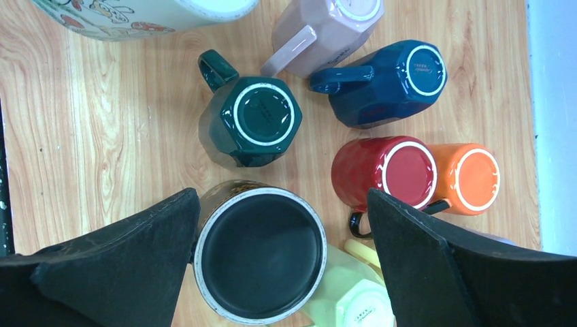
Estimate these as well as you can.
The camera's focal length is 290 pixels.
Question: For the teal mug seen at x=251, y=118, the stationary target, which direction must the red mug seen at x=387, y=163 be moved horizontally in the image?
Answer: Left.

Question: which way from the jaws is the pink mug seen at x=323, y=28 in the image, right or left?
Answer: Right.

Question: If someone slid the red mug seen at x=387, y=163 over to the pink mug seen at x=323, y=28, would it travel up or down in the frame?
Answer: Up.

